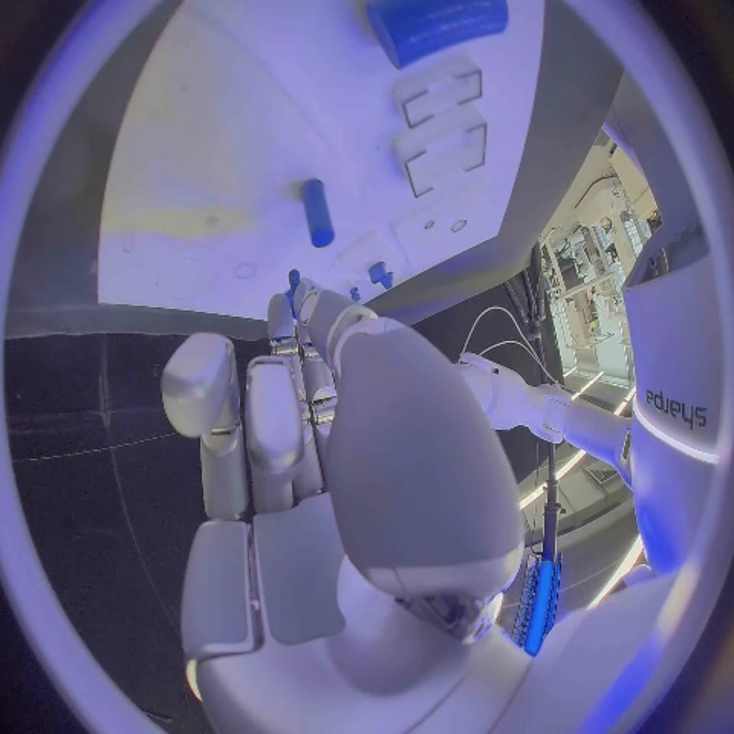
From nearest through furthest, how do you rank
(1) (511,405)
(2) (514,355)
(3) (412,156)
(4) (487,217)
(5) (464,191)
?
(3) (412,156)
(5) (464,191)
(4) (487,217)
(1) (511,405)
(2) (514,355)

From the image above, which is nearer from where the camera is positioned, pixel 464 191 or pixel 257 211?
pixel 257 211

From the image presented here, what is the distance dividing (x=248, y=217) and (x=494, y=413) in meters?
0.407

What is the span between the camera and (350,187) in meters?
0.148

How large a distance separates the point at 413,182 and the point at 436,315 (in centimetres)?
64.1

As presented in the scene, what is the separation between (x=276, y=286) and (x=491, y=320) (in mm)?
730

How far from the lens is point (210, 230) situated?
12.9cm

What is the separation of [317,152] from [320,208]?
0.036 metres

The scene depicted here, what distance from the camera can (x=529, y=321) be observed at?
60.3cm

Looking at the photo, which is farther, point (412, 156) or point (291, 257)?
point (291, 257)

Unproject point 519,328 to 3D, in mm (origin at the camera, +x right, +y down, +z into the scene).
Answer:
(593, -113, 627)

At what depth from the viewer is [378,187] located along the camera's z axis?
0.509 feet

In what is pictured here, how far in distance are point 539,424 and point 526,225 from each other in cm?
34.2

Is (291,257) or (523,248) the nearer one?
(291,257)

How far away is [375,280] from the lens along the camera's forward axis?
0.272 meters

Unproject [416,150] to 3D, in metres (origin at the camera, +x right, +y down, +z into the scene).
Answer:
(0.040, -0.122, 0.112)

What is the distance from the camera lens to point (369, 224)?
0.197 meters

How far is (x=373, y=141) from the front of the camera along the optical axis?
114 millimetres

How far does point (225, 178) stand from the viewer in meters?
0.099

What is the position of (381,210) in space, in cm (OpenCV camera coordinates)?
(2.2, -12.4, 18.3)

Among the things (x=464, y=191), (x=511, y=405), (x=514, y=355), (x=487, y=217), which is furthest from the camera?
(x=514, y=355)

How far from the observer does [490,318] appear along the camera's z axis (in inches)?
26.21

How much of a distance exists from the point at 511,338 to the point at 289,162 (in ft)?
2.665
